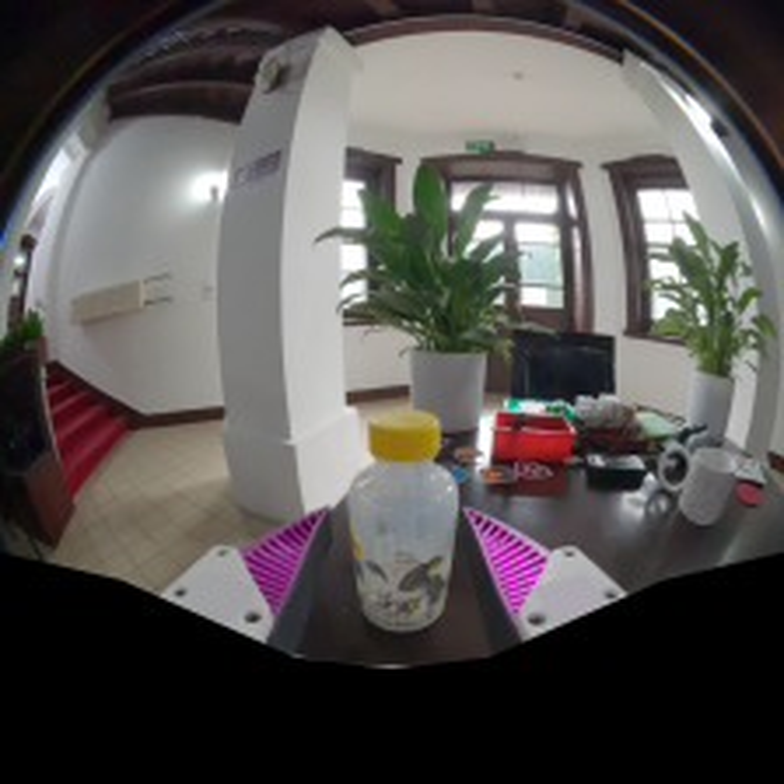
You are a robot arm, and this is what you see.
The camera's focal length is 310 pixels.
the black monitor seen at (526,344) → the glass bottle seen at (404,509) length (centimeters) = 106.2
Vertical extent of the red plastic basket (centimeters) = 5.3
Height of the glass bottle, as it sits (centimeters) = 16.6
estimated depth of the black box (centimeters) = 36.2
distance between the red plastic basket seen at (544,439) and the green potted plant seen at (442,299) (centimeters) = 30.5
